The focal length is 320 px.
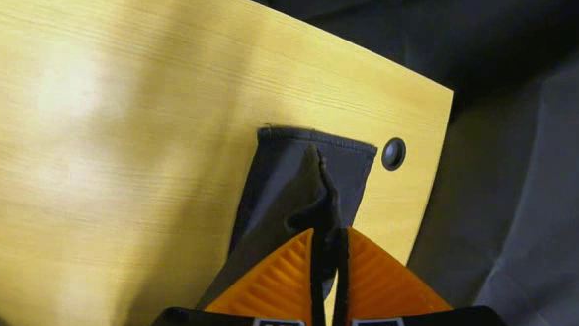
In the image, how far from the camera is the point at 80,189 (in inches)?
11.04

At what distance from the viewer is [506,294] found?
0.404 metres

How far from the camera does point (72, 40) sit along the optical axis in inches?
9.07

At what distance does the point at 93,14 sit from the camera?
0.231 meters

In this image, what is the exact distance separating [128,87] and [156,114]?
4.3 centimetres

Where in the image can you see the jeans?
(298, 190)

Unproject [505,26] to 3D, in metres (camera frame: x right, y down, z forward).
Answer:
(0.422, -0.291, 0.458)

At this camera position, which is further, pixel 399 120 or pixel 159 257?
pixel 399 120

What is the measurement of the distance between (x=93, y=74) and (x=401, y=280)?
31.0 cm

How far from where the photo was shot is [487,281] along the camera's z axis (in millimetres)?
442

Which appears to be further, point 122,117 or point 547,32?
point 547,32

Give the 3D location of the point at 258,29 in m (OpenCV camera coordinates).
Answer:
(-0.039, -0.168, 0.325)

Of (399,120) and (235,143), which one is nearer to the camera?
(235,143)

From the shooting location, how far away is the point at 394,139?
494 millimetres

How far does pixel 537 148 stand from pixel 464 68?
263 mm

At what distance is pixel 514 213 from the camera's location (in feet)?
1.372

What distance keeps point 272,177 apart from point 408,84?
287 millimetres

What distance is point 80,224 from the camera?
11.35 inches

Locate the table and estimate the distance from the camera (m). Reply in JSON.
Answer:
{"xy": [81, 140], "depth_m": 0.269}
